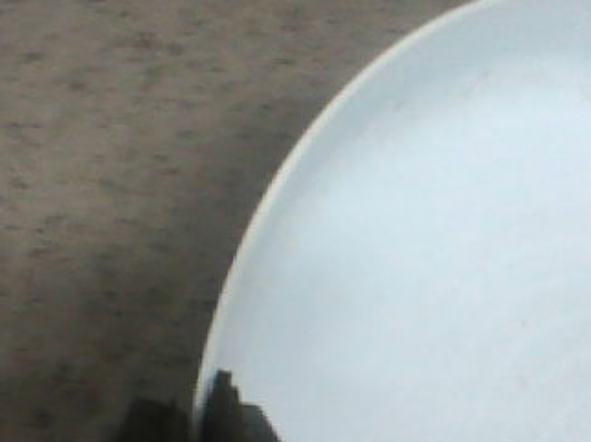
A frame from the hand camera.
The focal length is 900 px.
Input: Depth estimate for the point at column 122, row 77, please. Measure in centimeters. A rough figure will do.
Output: 23 cm
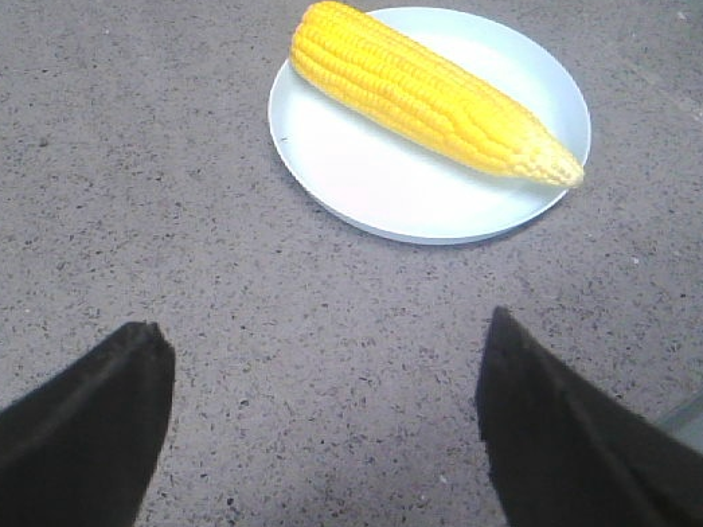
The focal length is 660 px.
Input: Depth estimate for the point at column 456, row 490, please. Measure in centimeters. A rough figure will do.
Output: 28 cm
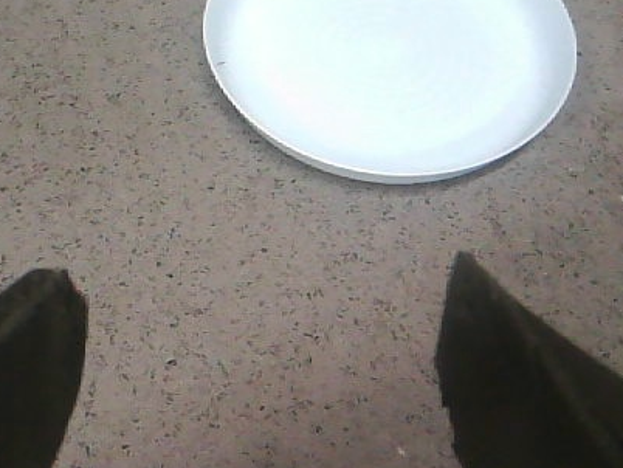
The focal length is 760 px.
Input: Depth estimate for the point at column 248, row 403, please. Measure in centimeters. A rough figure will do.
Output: 29 cm
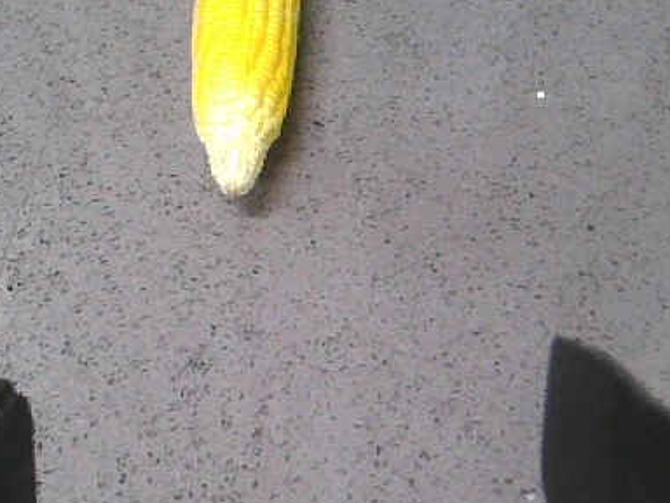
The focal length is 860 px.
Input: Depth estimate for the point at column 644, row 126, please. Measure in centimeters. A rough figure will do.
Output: 40 cm
